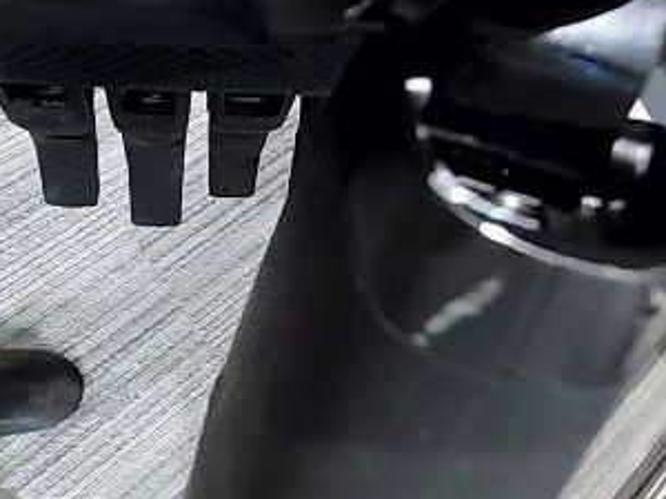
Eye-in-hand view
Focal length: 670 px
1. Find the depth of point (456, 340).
0.069 m
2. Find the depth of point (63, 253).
0.604 m
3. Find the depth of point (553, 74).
0.069 m
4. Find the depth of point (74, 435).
0.603 m
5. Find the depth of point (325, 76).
0.081 m
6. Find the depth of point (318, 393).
0.079 m
